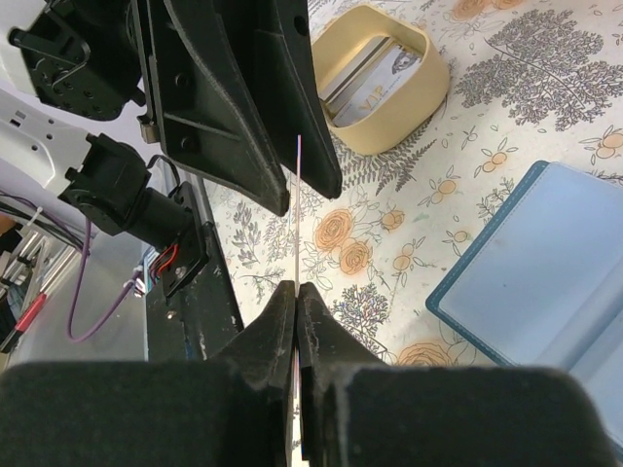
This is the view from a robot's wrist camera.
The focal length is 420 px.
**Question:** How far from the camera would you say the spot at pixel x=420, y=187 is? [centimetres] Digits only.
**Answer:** 30.7

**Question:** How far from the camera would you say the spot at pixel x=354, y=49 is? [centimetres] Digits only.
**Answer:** 45.8

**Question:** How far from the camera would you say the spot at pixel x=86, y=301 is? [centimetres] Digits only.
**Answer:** 66.7

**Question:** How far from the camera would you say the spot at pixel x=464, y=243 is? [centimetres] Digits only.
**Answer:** 25.9

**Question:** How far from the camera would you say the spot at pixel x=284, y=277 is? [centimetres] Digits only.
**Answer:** 35.8

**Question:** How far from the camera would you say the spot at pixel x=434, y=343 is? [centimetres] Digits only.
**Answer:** 23.9

